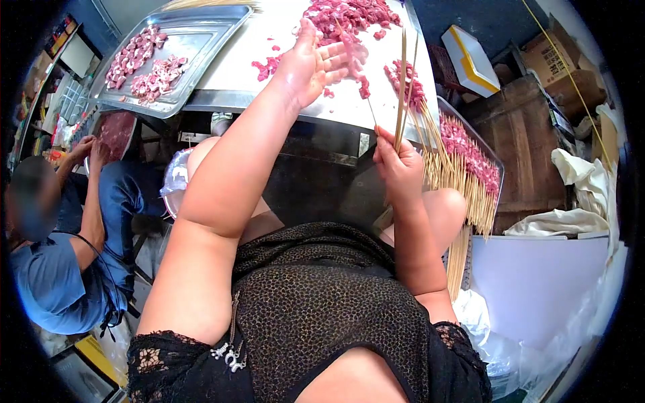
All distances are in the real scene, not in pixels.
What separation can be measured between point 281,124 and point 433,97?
1.215 ft

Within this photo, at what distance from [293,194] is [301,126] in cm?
29.9

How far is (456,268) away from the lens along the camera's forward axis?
64.9 centimetres

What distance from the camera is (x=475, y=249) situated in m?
0.66

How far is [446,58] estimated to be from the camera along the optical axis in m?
0.71

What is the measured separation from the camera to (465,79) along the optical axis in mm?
643

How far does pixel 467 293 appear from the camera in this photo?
0.64m

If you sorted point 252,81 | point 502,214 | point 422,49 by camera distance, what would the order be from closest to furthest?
1. point 252,81
2. point 422,49
3. point 502,214

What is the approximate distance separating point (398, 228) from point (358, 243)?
0.356 feet

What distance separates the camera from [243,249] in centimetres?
31.9

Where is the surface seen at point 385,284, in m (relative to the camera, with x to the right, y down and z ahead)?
(0.088, 0.119, 0.245)

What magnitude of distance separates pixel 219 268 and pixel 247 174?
4.52 inches

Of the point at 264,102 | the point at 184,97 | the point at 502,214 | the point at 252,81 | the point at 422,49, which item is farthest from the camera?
the point at 502,214

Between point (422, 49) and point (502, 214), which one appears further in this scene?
point (502, 214)

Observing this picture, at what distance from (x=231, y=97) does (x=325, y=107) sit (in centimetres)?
17.7

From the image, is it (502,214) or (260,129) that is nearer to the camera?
(260,129)

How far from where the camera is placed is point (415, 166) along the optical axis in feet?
0.92

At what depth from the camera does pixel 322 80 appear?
10.89 inches

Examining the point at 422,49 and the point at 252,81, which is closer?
the point at 252,81

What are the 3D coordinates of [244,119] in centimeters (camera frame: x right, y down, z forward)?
(-9.3, -9.3, 23.0)

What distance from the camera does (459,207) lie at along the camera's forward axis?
384 mm

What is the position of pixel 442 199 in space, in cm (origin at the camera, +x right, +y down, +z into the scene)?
(26.9, 1.1, 39.3)

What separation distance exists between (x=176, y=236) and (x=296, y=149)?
70.4 centimetres
